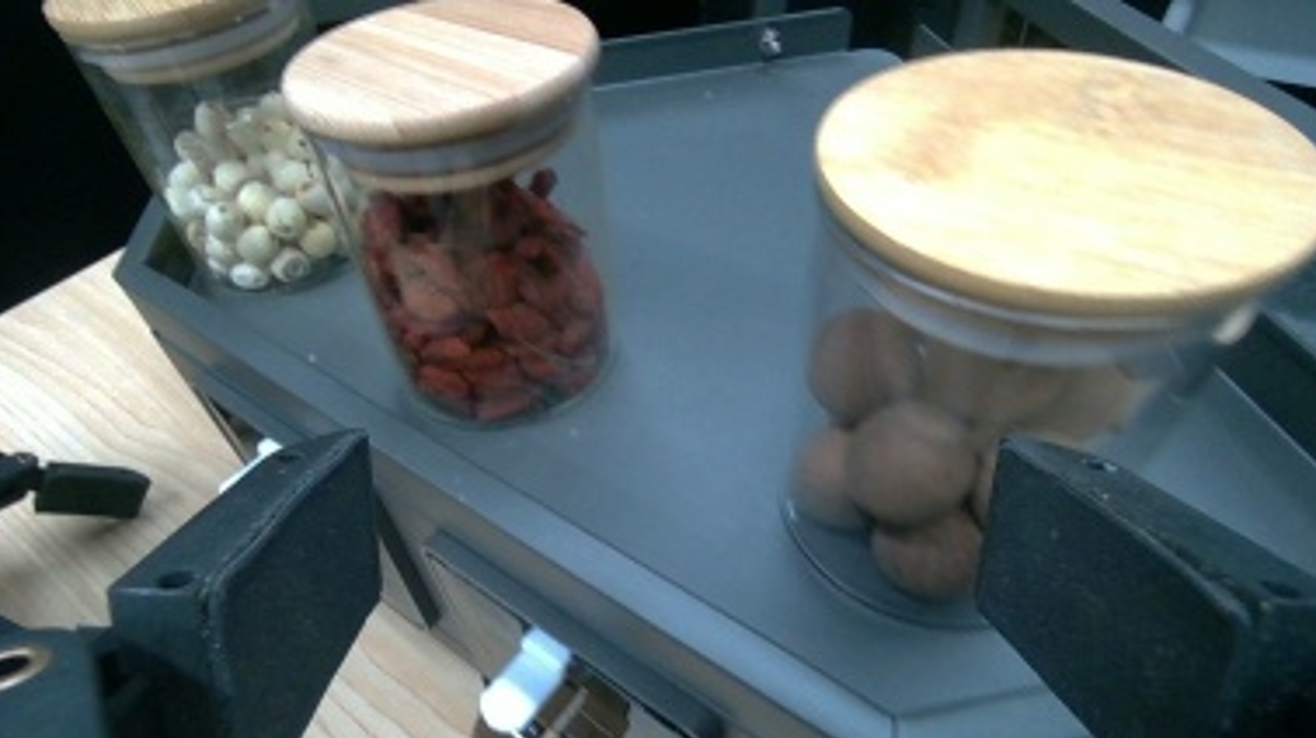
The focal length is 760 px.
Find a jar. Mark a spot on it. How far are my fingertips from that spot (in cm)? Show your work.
Where the fingertips would meet: pixel (671, 462), depth ≈ 11.2 cm
Jar: pixel (436, 92), depth ≈ 15.3 cm
Ahead = object depth - fingertip depth = 15.3 - 11.2 = 4.1 cm
Right of the fingertips ≈ -4.4 cm
Down from the fingertips ≈ -7.3 cm
Straight-line distance = sqrt(ahead^2 + right^2 + down^2) = sqrt(4.1^2 + (-4.4)^2 + (-7.3)^2) = 9.5 cm
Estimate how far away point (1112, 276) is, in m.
0.093
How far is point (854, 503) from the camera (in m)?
0.146
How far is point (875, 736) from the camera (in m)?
0.120
